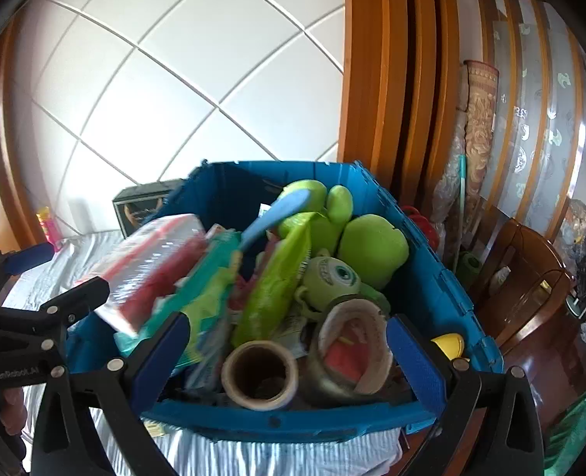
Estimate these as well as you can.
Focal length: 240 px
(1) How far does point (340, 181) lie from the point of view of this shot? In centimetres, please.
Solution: It's about 60.8 centimetres away.
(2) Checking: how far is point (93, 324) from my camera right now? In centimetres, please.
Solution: The camera is 16.0 centimetres from point (93, 324).
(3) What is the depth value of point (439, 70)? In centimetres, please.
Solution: Close to 62.4 centimetres.
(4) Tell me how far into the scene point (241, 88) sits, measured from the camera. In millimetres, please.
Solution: 694 millimetres from the camera.
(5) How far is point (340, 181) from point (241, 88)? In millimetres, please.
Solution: Approximately 485 millimetres.
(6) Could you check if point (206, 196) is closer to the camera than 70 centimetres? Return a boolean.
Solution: True
